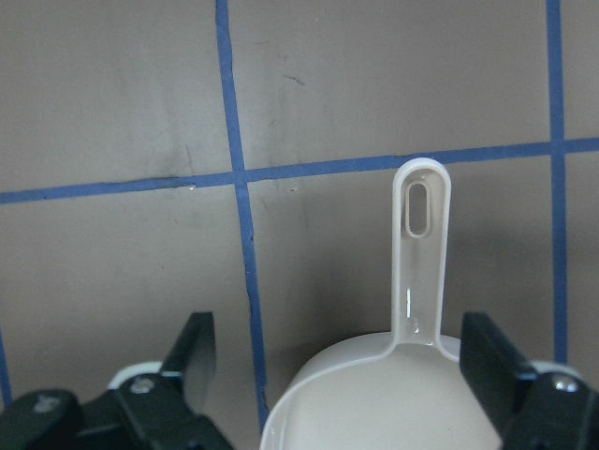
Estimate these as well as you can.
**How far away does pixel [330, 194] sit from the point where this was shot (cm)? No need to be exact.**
34 centimetres

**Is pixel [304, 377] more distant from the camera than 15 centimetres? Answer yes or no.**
Yes

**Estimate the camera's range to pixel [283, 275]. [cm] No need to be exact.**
35 centimetres

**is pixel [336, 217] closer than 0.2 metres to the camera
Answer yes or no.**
No

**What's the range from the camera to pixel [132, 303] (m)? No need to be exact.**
0.36 metres

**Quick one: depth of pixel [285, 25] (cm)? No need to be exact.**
33 centimetres

